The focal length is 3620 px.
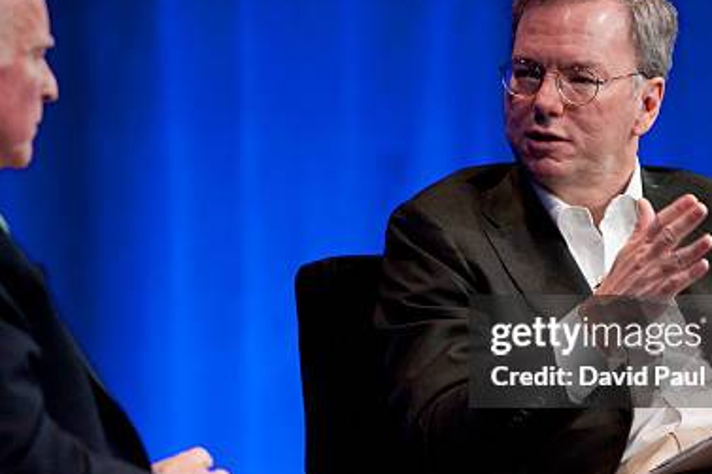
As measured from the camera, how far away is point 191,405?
8.24 metres

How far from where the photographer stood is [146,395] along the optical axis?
8.19m

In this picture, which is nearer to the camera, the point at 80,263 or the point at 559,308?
the point at 559,308

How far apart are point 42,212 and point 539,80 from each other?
2.17 m

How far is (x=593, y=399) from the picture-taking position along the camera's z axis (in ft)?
18.0

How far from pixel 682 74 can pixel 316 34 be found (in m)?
1.10

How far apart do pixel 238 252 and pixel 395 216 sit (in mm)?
2180

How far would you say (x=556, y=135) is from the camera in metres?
6.00

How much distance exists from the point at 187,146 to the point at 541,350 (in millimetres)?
2730

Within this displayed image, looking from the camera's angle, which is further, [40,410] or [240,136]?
[240,136]

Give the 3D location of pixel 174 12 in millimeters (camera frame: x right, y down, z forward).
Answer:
(-406, -503, 8116)

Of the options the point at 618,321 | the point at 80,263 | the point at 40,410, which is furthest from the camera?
the point at 80,263

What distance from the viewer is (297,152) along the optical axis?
835cm

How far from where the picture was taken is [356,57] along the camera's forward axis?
332 inches

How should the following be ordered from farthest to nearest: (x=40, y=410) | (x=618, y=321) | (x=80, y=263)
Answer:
(x=80, y=263)
(x=618, y=321)
(x=40, y=410)

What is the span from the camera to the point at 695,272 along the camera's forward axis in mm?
5093

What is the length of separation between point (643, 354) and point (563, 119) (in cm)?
64

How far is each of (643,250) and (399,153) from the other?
11.1ft

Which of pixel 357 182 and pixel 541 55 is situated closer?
pixel 541 55

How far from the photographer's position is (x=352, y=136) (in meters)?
8.42

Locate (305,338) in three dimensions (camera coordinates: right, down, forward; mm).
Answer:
(-84, 167, 5950)

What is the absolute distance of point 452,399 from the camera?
544 centimetres

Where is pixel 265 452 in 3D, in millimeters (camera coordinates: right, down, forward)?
(-209, 495, 8338)
